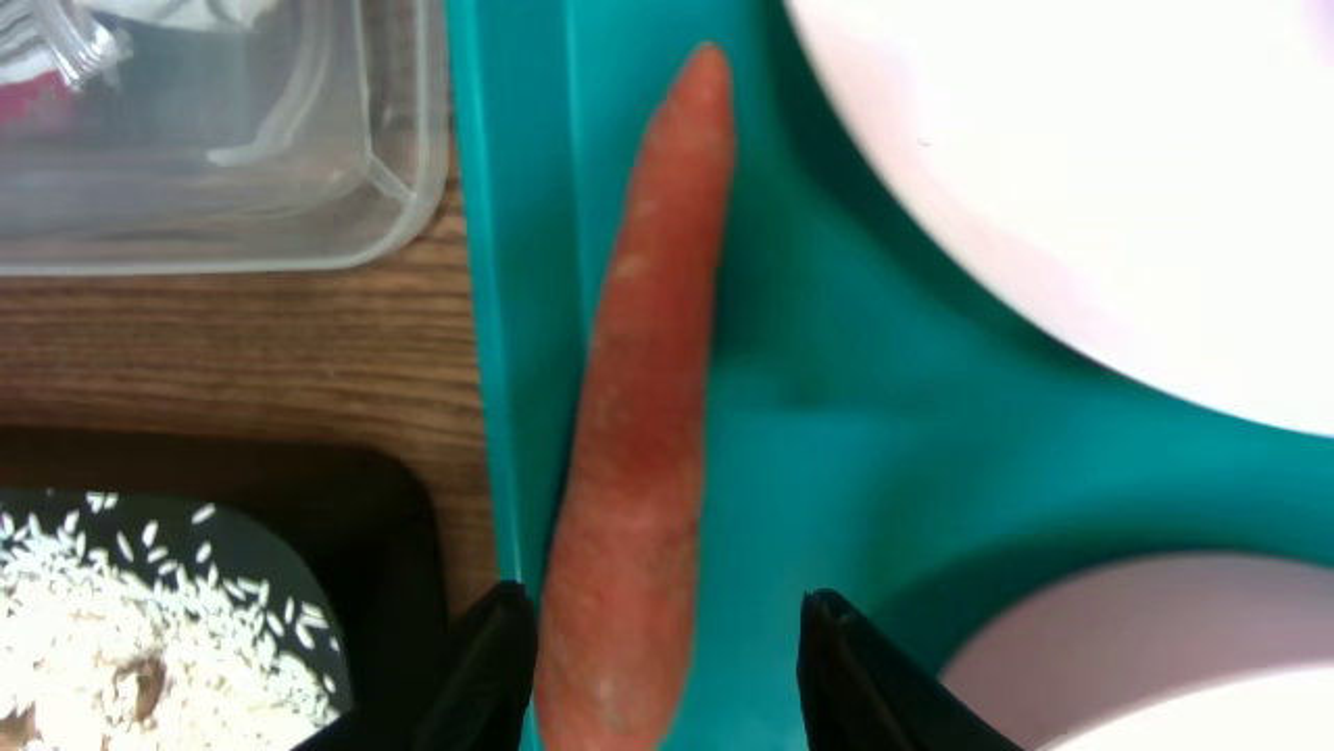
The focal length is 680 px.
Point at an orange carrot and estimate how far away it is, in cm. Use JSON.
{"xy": [622, 570], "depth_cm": 11.7}
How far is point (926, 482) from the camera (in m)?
0.126
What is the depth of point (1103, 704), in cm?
10.4
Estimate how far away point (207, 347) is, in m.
0.154
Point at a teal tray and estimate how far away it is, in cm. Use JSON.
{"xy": [947, 466], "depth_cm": 12.4}
